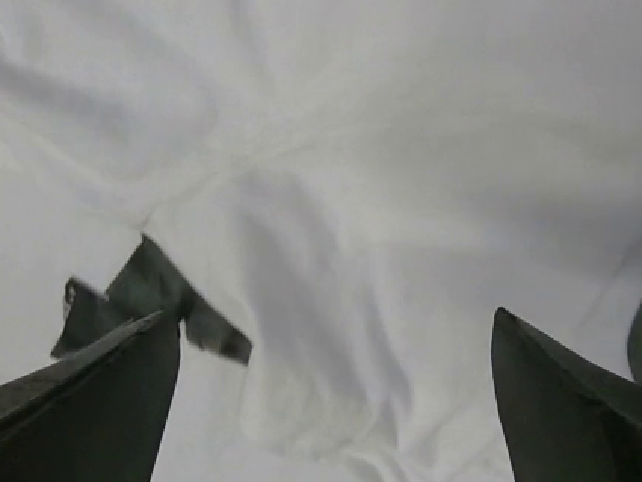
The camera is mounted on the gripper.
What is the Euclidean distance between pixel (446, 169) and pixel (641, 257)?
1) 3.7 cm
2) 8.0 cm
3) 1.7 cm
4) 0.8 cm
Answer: 2
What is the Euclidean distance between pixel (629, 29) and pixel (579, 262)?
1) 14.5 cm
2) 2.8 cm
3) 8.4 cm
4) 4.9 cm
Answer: 3
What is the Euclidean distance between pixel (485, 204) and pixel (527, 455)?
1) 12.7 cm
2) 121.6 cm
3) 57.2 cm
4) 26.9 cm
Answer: 1
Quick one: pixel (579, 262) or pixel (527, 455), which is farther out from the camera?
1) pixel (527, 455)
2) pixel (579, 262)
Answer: 2
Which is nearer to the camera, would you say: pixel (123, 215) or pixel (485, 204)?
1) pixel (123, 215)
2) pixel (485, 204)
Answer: 2
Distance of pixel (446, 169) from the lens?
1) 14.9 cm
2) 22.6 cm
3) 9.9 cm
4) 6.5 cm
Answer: 2
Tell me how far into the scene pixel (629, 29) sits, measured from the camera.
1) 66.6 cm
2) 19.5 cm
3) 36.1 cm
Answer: 2
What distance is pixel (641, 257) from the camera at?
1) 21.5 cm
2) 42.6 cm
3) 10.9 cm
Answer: 1
